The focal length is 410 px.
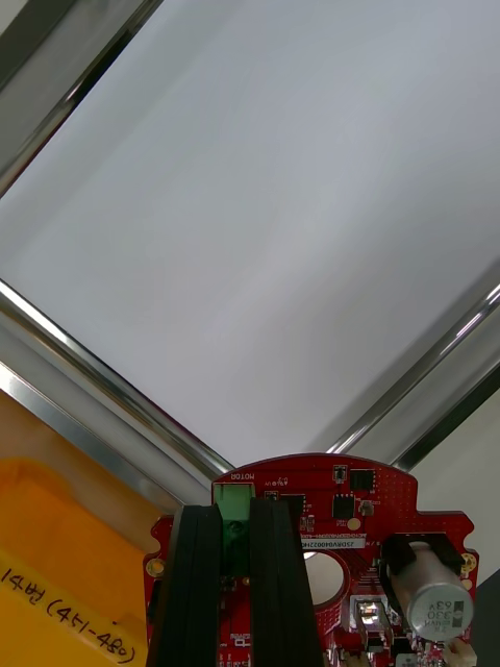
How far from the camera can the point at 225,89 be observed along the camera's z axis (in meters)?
0.186

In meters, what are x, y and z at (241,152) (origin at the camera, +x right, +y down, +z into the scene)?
(0.001, -0.081, 0.193)

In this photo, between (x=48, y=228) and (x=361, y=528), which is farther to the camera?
(x=48, y=228)

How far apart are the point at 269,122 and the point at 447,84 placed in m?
0.087

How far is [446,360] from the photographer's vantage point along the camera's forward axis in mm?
219

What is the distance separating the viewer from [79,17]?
15.5 cm

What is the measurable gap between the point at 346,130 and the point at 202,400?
0.153 m

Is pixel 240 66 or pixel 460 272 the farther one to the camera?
pixel 460 272

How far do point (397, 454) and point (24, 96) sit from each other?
0.772 feet

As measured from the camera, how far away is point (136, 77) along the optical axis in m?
0.183

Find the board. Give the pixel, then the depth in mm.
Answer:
(349,521), 114 mm

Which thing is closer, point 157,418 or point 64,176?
point 64,176

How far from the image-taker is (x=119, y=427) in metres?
0.206

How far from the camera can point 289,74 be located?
0.187 metres

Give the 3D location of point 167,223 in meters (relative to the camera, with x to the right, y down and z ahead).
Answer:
(-0.035, -0.048, 0.198)

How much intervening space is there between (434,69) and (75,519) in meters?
0.289

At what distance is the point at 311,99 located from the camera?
0.623ft

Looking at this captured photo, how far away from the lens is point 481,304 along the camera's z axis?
0.718 feet
